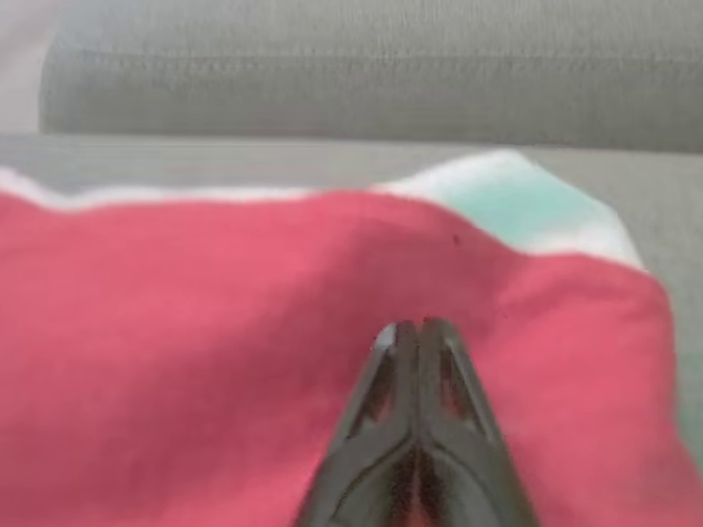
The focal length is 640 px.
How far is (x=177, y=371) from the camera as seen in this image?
94mm

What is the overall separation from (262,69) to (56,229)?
27.3 centimetres

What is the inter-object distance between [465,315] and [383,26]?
299 millimetres

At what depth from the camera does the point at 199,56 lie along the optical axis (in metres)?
0.377

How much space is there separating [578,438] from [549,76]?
30.5cm

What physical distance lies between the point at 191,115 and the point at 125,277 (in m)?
0.289

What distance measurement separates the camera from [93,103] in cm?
39.1

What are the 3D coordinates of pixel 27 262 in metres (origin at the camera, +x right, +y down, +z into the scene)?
(-0.054, 0.000, 0.112)

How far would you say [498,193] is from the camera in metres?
0.121

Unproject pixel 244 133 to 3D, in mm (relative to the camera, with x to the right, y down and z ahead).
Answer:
(-61, -75, 381)

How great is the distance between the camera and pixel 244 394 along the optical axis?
9.5 centimetres

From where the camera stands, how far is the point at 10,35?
125.9cm

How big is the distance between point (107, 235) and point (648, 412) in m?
0.094

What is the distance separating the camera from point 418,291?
10.7 centimetres

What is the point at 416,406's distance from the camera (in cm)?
8.0

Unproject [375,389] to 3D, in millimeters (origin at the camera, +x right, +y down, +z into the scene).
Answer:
(3, 17, 85)

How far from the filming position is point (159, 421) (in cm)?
9.4

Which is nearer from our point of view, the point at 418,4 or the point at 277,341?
the point at 277,341

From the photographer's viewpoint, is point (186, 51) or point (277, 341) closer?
point (277, 341)

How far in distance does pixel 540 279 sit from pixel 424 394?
0.039 m
